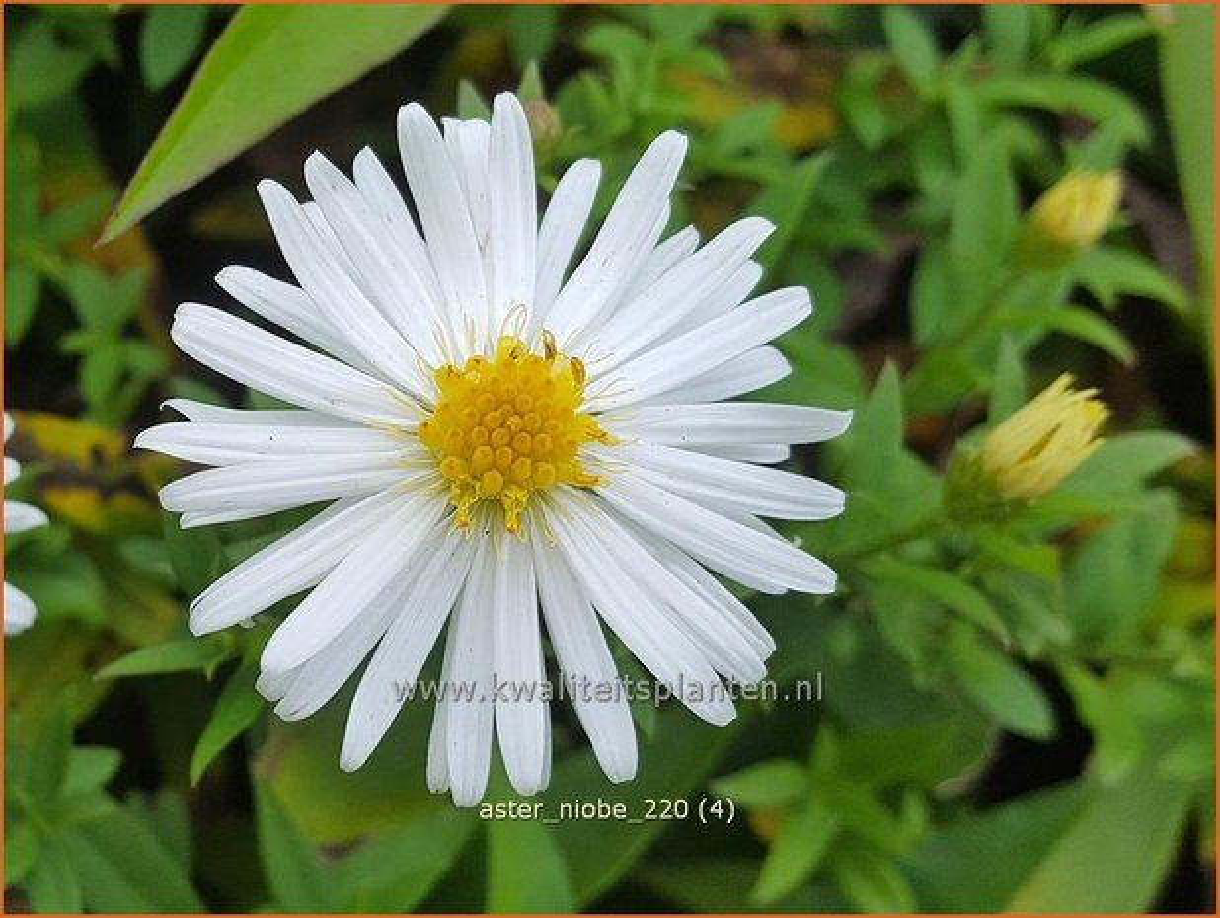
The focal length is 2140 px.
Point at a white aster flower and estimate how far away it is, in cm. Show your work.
Location: (498, 445)
Edge pixels: (273, 184), (723, 723)
Apparent span = √((723 − 273)² + (723 − 184)²) = 702 px
Physical span ≈ 3.3 cm
Distance = focal length × physical span / apparent span = 2140 × 3.3 / 702 = 10.1 cm
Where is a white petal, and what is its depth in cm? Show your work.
Location: (267, 443)
Edge pixels: (135, 443), (415, 445)
Apparent span = √((415 − 135)² + (445 − 443)²) = 280 px
Physical span ≈ 1.3 cm
Distance = focal length × physical span / apparent span = 2140 × 1.3 / 280 = 9.9 cm
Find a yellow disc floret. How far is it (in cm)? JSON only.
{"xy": [510, 427], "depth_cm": 9.8}
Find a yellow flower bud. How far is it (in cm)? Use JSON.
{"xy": [1045, 441], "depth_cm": 10.8}
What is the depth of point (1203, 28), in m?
0.15
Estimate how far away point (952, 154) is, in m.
0.14
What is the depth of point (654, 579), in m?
0.10
